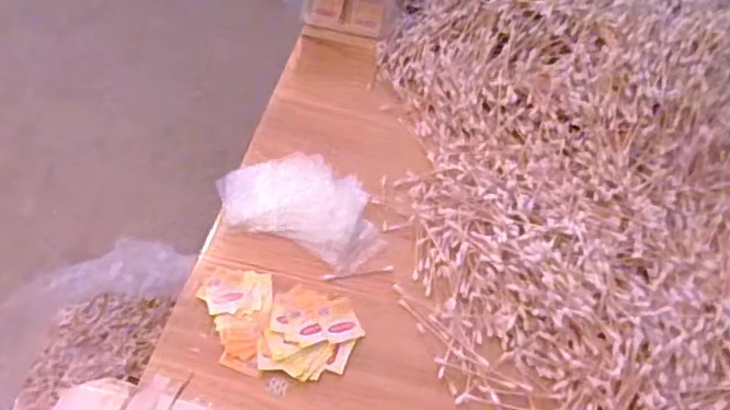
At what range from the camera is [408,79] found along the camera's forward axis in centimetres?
77.8

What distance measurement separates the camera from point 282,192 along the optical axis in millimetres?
645

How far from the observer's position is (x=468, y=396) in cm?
54.5

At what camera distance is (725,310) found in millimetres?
611

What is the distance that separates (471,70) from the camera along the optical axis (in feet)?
2.488

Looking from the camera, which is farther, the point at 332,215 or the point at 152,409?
the point at 332,215

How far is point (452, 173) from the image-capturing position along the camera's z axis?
0.687 meters

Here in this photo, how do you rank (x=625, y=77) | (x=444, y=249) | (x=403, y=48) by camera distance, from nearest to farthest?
(x=444, y=249)
(x=625, y=77)
(x=403, y=48)

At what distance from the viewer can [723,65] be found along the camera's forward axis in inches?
28.09

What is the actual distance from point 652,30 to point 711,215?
0.202m

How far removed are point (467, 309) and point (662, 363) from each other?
162 millimetres

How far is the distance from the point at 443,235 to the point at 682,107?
0.279 metres

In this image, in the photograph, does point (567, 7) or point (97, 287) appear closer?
point (567, 7)

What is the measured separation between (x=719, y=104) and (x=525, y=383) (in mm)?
372

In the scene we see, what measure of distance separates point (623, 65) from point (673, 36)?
0.178 ft

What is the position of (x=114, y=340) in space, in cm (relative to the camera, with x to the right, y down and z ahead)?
(-40.5, 21.9, 98.1)

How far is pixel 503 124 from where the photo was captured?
73.9 cm

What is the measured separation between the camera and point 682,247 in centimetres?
64.2

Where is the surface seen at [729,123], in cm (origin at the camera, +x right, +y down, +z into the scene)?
(38.3, -8.6, 71.2)

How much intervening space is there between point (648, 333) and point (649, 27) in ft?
1.098

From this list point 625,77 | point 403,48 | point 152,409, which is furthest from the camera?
point 403,48

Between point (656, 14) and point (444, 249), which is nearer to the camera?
point (444, 249)

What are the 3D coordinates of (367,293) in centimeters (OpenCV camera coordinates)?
(0.1, 8.5, 60.6)
